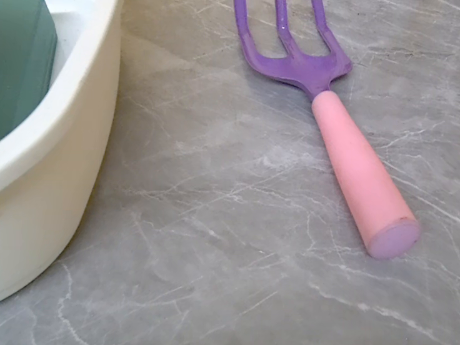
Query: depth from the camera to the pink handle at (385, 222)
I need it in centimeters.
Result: Estimated at 19.1 centimeters.
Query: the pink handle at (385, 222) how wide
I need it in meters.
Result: It's about 0.023 meters across.
